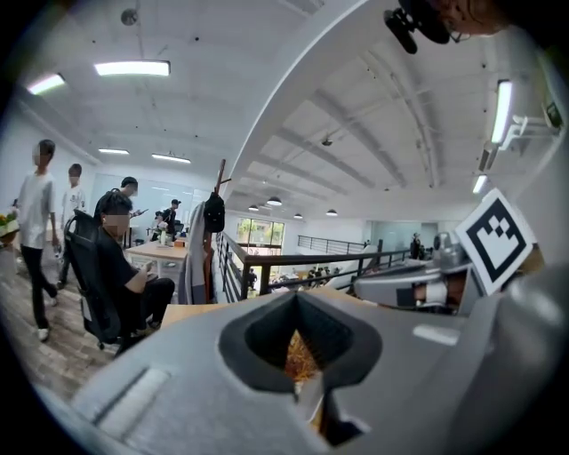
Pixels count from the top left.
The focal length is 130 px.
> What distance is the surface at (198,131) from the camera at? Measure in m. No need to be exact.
2.92 metres.
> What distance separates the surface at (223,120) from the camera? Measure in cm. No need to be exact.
264 centimetres.
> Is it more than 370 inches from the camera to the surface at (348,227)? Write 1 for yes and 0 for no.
0
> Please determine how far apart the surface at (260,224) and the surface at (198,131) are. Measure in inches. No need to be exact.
186 inches.
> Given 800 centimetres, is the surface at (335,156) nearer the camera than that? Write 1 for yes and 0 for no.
1
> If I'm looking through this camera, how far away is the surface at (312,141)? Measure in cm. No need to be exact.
344 centimetres.
